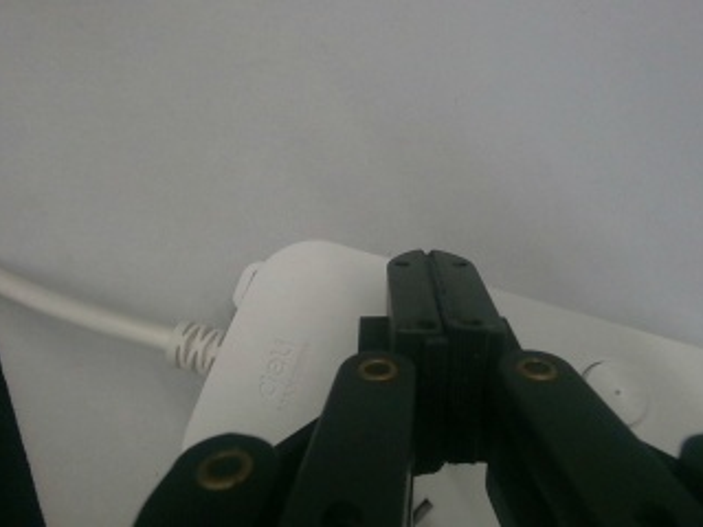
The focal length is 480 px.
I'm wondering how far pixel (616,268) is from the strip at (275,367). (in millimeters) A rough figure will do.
Approx. 111 millimetres.

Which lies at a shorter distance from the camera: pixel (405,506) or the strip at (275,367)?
Pixel (405,506).

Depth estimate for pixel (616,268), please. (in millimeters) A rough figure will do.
Approx. 148 millimetres.

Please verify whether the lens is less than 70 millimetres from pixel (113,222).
No.

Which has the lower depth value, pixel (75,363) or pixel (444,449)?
Pixel (444,449).

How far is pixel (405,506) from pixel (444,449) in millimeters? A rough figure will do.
Approx. 29 millimetres.

